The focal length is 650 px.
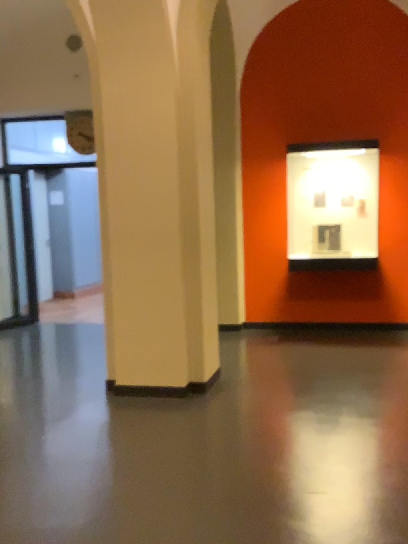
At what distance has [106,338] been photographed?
4.94 m

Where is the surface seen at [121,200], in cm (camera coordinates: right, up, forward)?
(-60, 52, 477)

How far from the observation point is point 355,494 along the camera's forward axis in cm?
319

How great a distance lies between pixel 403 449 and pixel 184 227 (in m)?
2.24

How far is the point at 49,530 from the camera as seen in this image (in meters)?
2.96

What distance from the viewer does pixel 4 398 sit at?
4.95 m

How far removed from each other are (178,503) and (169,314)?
1968 mm

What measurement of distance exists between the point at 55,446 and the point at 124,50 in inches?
107

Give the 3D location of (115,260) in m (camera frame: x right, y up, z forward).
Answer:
(-0.66, 0.08, 4.82)

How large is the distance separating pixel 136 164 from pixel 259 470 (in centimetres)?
239

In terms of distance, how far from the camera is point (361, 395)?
4705 millimetres

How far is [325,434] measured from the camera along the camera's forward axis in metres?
4.00

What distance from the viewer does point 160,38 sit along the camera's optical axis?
463 cm

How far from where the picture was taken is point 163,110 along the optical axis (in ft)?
15.7

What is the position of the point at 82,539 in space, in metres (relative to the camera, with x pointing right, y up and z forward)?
(-0.54, -1.18, 2.86)

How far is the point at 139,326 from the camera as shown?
4930 millimetres
